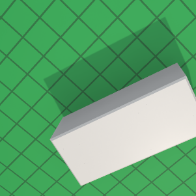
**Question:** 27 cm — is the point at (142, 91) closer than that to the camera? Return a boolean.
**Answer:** True

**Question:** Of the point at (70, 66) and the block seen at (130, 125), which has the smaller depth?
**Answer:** The block seen at (130, 125)

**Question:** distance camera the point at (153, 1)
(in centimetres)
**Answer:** 18.3 cm

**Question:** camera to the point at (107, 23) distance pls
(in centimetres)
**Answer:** 19.2 cm

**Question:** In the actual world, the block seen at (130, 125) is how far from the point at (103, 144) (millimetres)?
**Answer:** 22 mm

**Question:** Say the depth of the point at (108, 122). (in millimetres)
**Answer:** 175 mm

